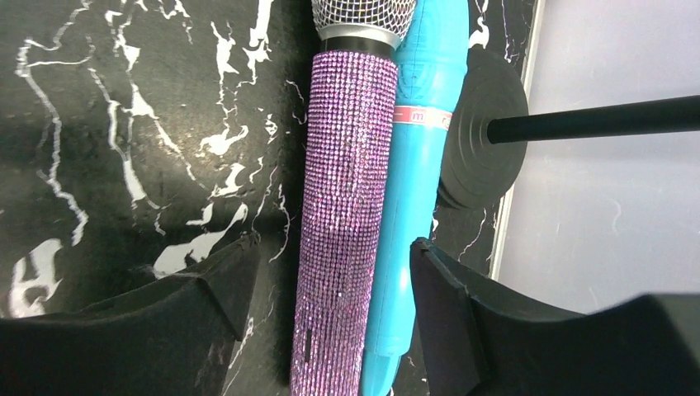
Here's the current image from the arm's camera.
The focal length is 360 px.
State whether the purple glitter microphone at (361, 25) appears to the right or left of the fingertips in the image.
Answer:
right
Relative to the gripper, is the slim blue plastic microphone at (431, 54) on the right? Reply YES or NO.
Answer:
YES
